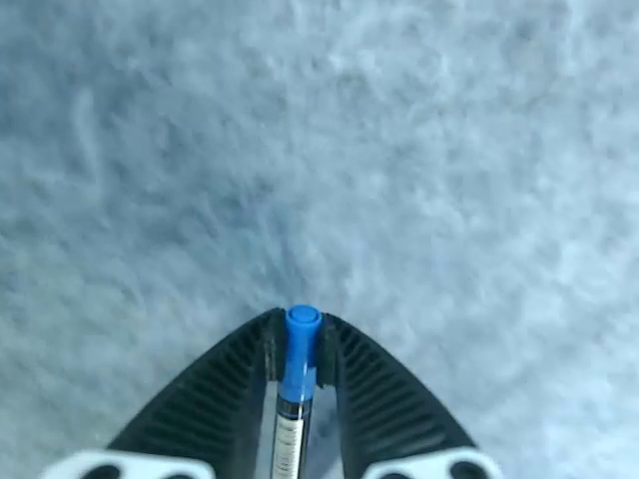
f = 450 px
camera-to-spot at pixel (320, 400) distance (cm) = 14.3
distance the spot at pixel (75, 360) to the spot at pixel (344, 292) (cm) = 8.2
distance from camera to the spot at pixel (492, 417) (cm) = 15.7
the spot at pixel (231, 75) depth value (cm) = 9.6
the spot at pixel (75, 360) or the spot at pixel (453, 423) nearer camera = spot at pixel (453, 423)
